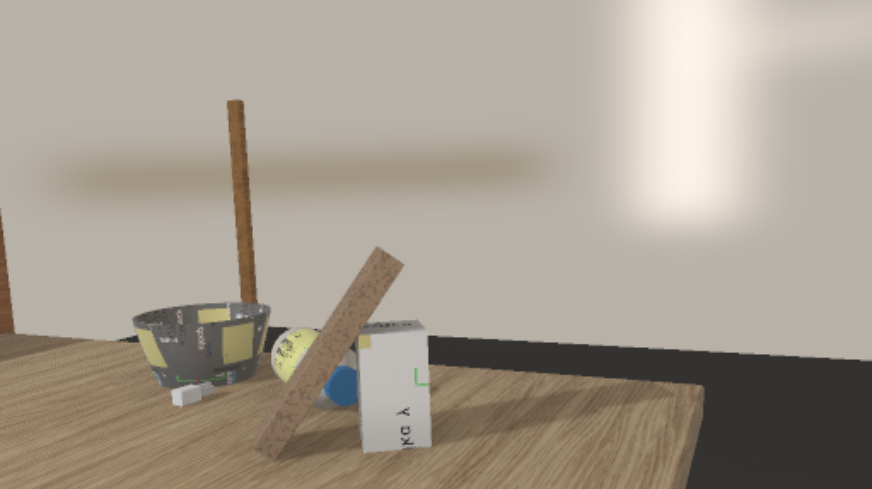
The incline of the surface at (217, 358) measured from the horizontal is 74 deg.
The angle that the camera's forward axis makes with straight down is 86 deg.
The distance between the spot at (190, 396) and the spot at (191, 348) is 5.3 cm.
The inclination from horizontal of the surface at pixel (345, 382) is 90 deg.
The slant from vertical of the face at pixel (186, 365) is 17 deg.
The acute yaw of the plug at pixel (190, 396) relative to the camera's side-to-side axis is 57 deg.
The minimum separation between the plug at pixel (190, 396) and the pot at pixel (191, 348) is 2.0 cm.
